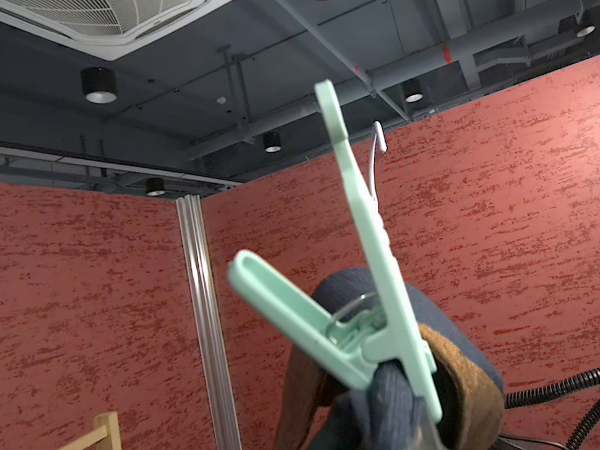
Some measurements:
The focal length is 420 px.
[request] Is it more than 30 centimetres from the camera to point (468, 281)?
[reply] yep
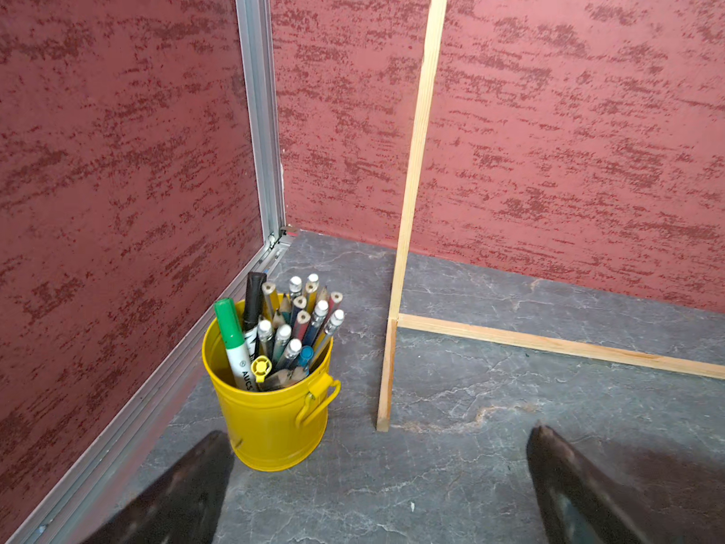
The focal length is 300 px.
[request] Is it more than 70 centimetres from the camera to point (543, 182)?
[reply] nope
